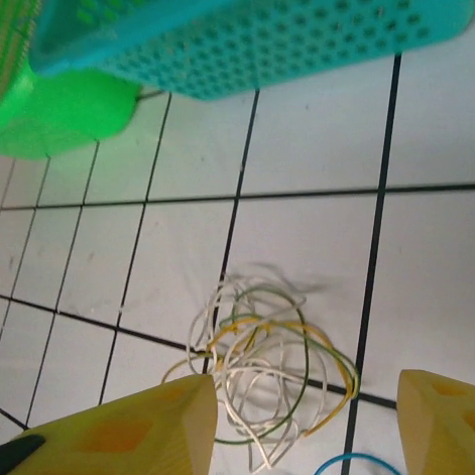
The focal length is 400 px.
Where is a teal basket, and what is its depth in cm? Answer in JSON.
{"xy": [203, 49], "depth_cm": 20.6}
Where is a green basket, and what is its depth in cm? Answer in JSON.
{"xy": [30, 116], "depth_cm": 29.0}
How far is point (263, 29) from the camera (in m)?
0.18
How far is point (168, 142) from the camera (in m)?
0.32
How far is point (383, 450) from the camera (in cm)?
17.3
